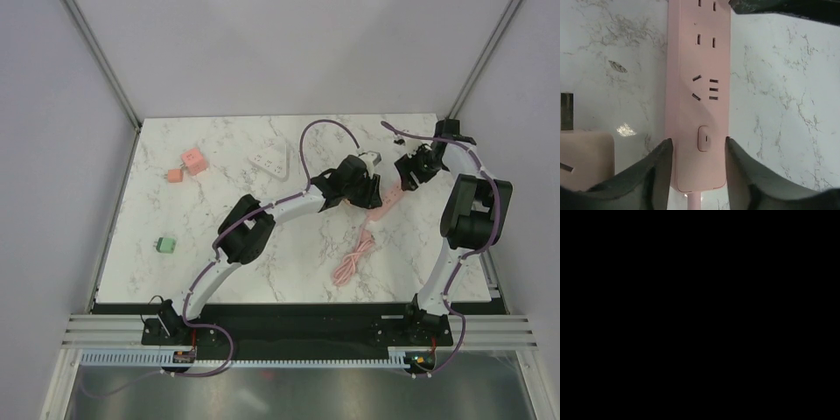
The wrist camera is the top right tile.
- Is the pink adapter @ x=560, y=157 on the left or right of the gripper as seen in the photo?
- Left
